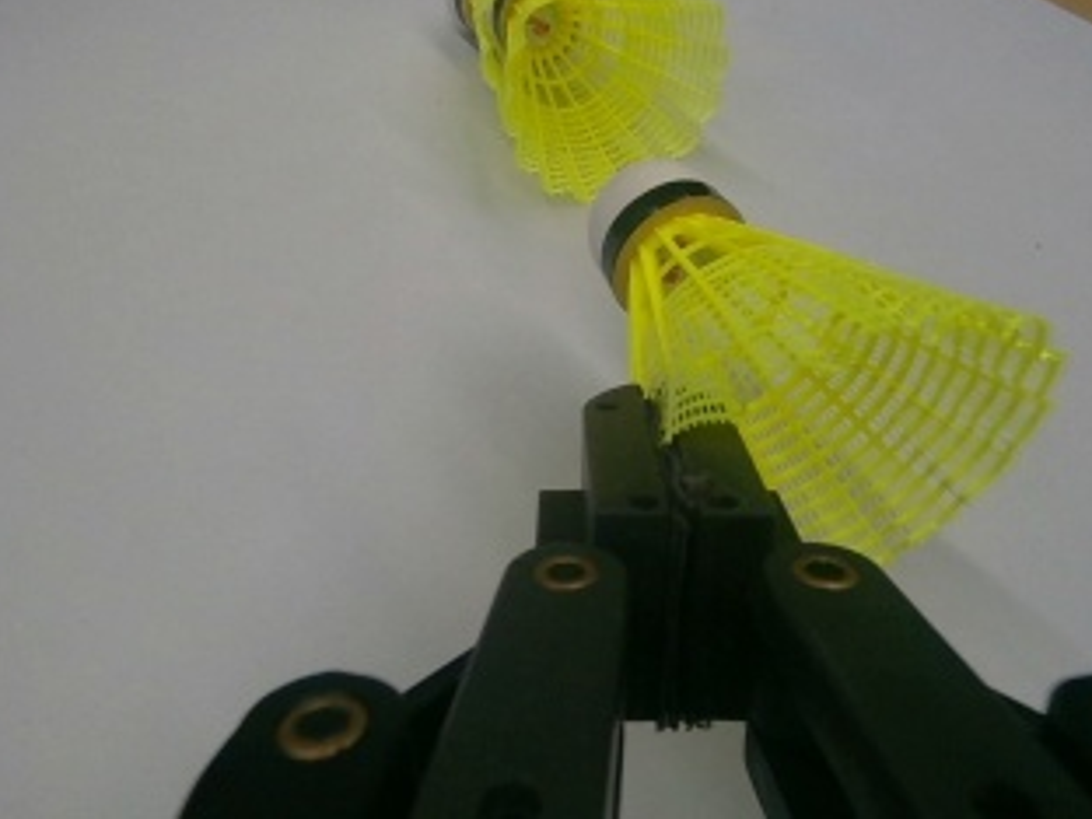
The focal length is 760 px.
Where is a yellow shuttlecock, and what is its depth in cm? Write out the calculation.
Position in the image: (603, 47)
Endpoints: (495, 89), (719, 89)
Size in the image = 719 - 495 = 224 px
Physical size ~ 6.4 cm
Depth = focal length * physical size / size in the image = 760 * 6.4 / 224 = 21.7 cm
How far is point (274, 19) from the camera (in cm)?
25.6
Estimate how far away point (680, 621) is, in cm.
7.9
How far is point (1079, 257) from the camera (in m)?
0.228
